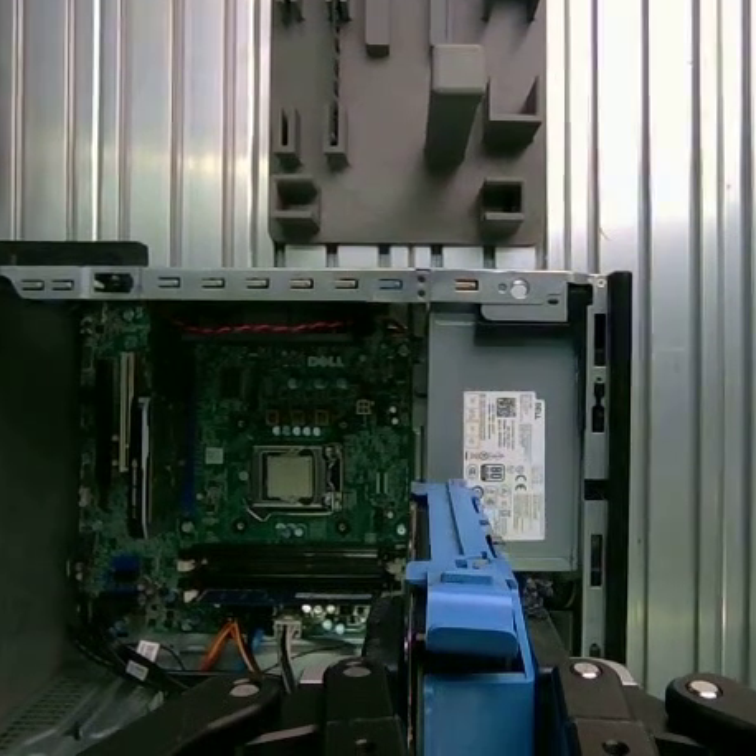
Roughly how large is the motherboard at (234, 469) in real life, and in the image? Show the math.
Physical size ≈ 24.2 cm
Opposite edges: (81, 466), (411, 474)
Apparent size = √((411 - 81)² + (474 - 466)²) = 330 px
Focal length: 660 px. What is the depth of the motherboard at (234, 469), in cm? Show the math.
Distance from the camera = focal length · physical size / apparent size = 660 · 24.2 / 330 = 48.4 cm
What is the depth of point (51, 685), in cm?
43.2
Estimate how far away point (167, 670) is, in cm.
41.6
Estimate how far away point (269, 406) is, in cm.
47.6
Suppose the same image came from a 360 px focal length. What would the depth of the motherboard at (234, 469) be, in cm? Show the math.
Distance from the camera = focal length · physical size / apparent size = 360 · 24.2 / 330 = 26.4 cm
